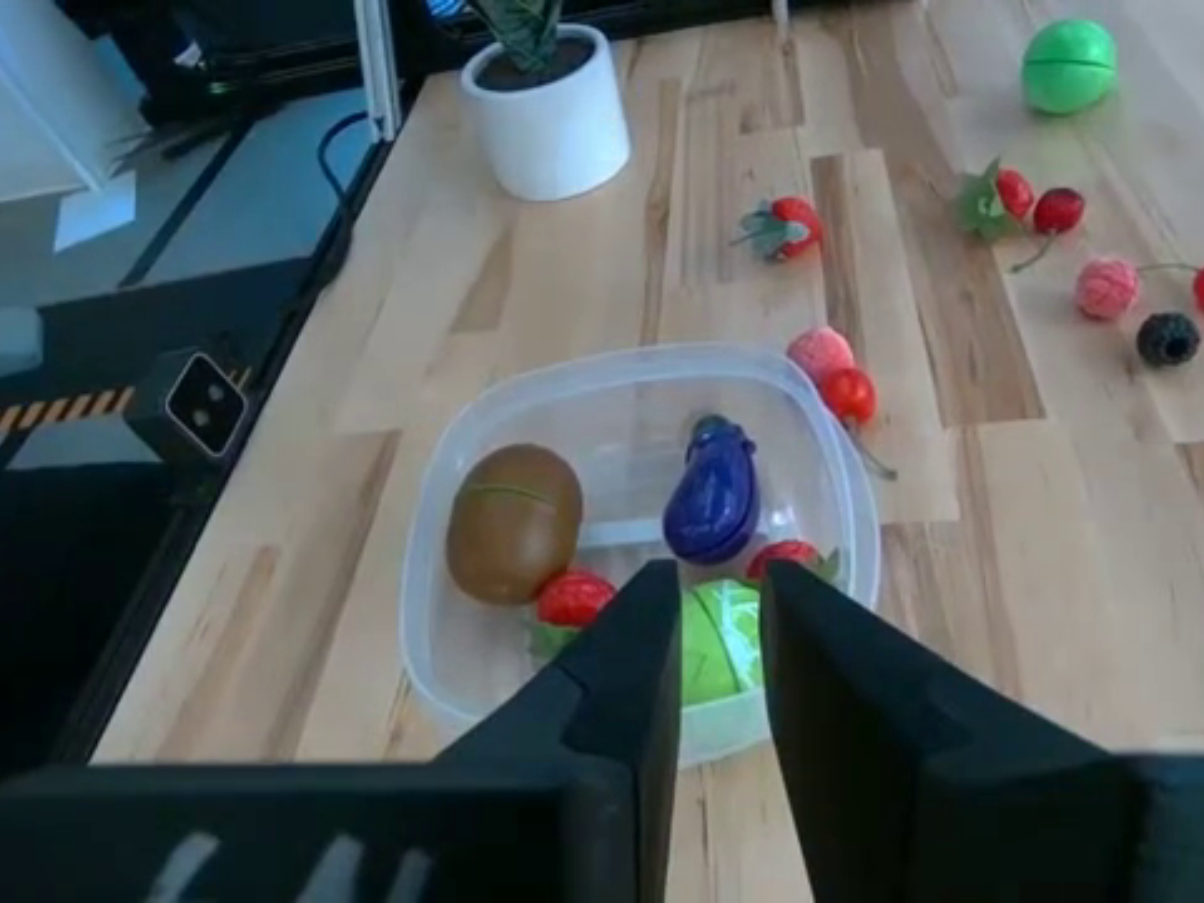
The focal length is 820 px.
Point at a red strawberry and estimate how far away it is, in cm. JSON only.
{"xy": [573, 598], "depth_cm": 30.5}
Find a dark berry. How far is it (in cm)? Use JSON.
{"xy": [1170, 334], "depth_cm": 34.3}
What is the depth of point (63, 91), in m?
2.559
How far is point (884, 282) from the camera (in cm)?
42.4
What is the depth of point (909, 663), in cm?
7.4
